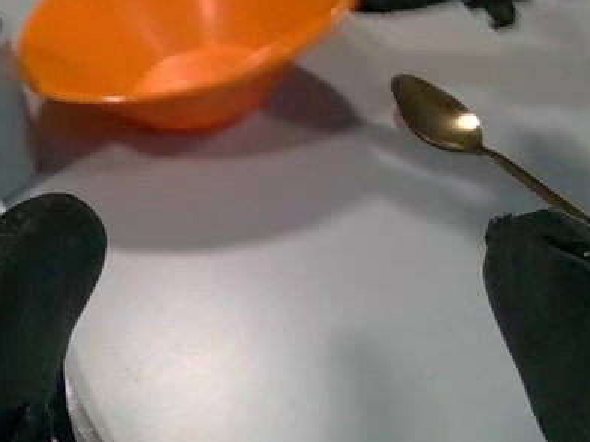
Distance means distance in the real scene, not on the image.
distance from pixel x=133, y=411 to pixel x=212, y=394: 2.9 centimeters
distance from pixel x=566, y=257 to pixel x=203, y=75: 31.3 centimeters
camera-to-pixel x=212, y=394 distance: 22.5 centimeters
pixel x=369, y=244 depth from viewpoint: 28.0 centimeters
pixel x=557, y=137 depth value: 33.8 centimeters
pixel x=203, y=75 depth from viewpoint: 36.7 centimeters
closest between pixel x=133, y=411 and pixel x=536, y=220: pixel x=536, y=220
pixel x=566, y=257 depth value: 8.3 centimeters
